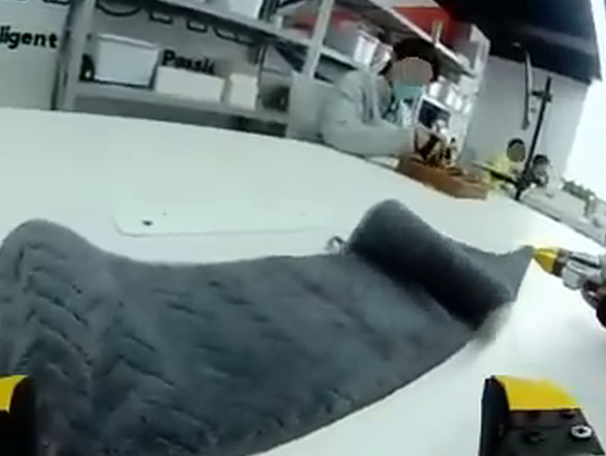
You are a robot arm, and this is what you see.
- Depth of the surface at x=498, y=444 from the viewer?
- 8.4 centimetres.
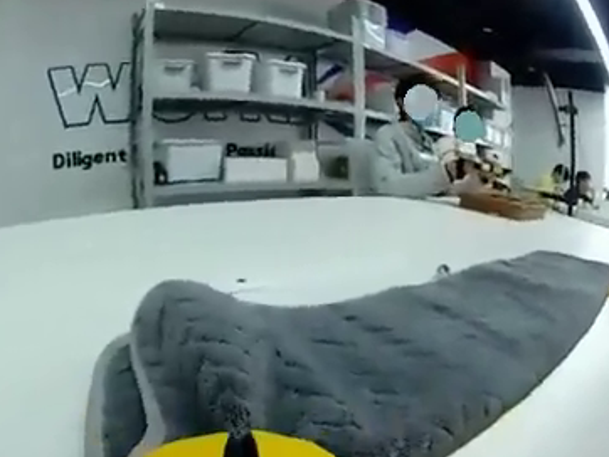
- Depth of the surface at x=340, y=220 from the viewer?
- 74.9 centimetres.
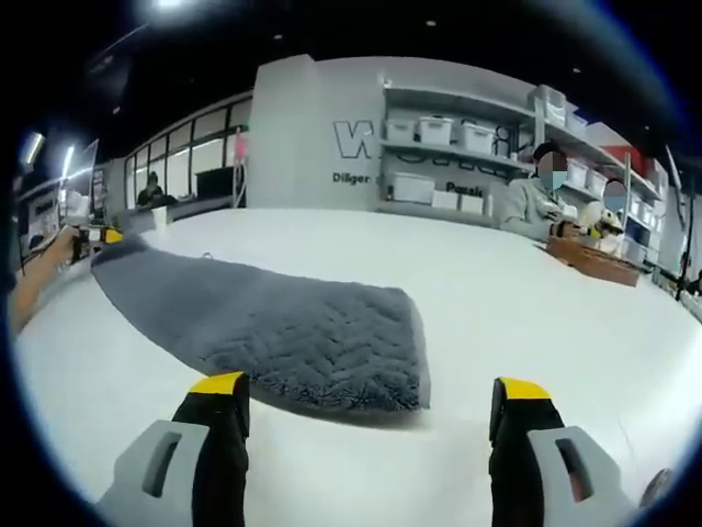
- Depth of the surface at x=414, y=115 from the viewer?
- 204.2 centimetres.
